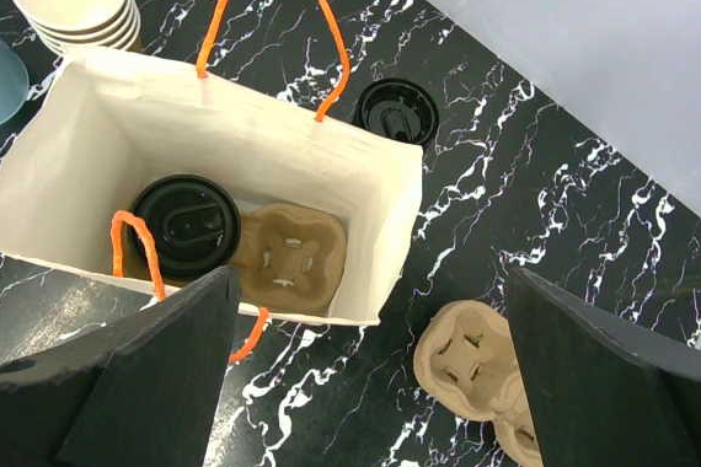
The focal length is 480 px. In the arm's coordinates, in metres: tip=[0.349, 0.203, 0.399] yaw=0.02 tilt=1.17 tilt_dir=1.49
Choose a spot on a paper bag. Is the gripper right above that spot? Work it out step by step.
Paper bag: at (123, 122)
Going straight down, the gripper lands at: (288, 333)
Error right in the image: about -0.132 m
Error up in the image: about 0.132 m
Image right, in the arm's axes = (cos(yaw), sin(yaw)) = (cos(0.02), sin(0.02)) = (1.000, 0.020)
Image up, in the arm's axes = (-sin(yaw), cos(yaw)) = (-0.020, 1.000)
Move = error right * image right + error up * image up = -0.132 * (1.000, 0.020) + 0.132 * (-0.020, 1.000) = (-0.135, 0.129) m
Target = tip + move = (0.349, 0.203) + (-0.135, 0.129) = (0.214, 0.332) m
Length of the move = sqrt((-0.135)^2 + 0.129^2) = 0.187 m
Lined up (within 0.02 m)? 0.187 >= 0.02, so no
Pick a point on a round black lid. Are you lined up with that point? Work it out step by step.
Round black lid: at (394, 109)
Going straight down, the gripper lands at: (288, 333)
Error right in the image: about 0.100 m
Error up in the image: about 0.238 m
Image right, in the arm's axes = (cos(yaw), sin(yaw)) = (cos(0.02), sin(0.02)) = (1.000, 0.020)
Image up, in the arm's axes = (-sin(yaw), cos(yaw)) = (-0.020, 1.000)
Move = error right * image right + error up * image up = 0.100 * (1.000, 0.020) + 0.238 * (-0.020, 1.000) = (0.095, 0.240) m
Target = tip + move = (0.349, 0.203) + (0.095, 0.240) = (0.444, 0.443) m
Length of the move = sqrt(0.095^2 + 0.240^2) = 0.258 m
Lined up (within 0.02 m)? 0.258 >= 0.02, so no
